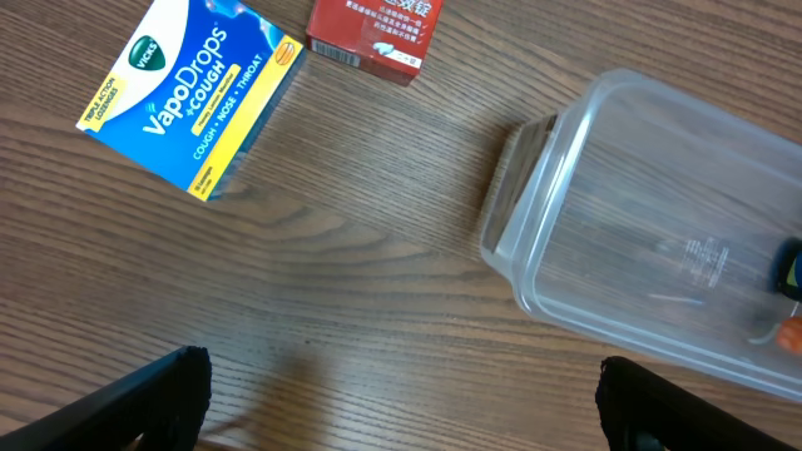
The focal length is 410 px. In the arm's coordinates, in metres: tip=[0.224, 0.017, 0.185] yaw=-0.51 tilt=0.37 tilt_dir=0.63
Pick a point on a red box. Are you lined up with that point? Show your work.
Red box: at (371, 33)
Going straight down, the gripper lands at: (356, 242)
Error right in the picture ≈ 0.007 m
Error up in the picture ≈ 0.132 m
Picture right, in the arm's axes = (cos(yaw), sin(yaw)) = (cos(-0.51), sin(-0.51)) = (0.873, -0.488)
Picture up, in the arm's axes = (-sin(yaw), cos(yaw)) = (0.488, 0.873)
Move = error right × picture right + error up × picture up = 0.007 × (0.873, -0.488) + 0.132 × (0.488, 0.873) = (0.071, 0.112) m
Target = tip + move = (0.224, 0.017) + (0.071, 0.112) = (0.295, 0.129) m
Length of the move = √(0.071² + 0.112²) = 0.133 m
Lined up (within 0.02 m)? 0.133 ≥ 0.02, so no
